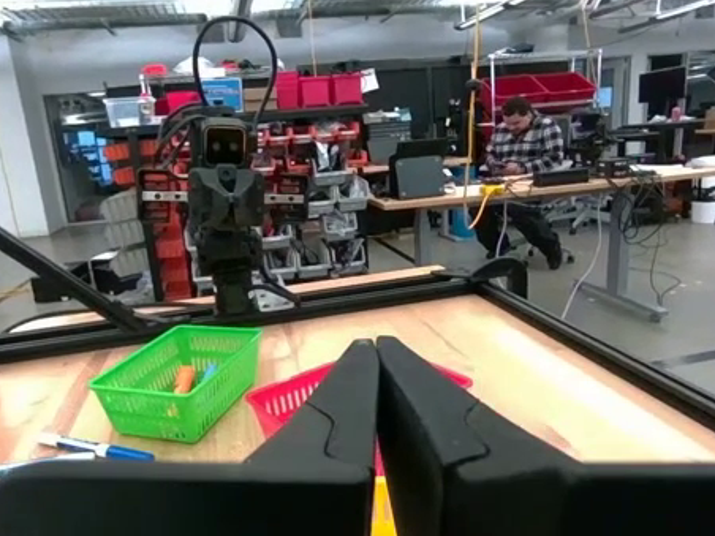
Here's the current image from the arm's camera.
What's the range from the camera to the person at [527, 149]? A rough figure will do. Maybe 2.9 metres.
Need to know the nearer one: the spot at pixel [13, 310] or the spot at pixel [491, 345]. It looks like the spot at pixel [491, 345] is nearer.
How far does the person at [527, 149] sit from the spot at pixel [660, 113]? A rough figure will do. That's roughly 1.8 metres.
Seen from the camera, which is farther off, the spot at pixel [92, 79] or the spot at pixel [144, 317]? The more distant is the spot at pixel [92, 79].
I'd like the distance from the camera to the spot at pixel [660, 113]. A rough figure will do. It's roughly 4.0 metres from the lens.
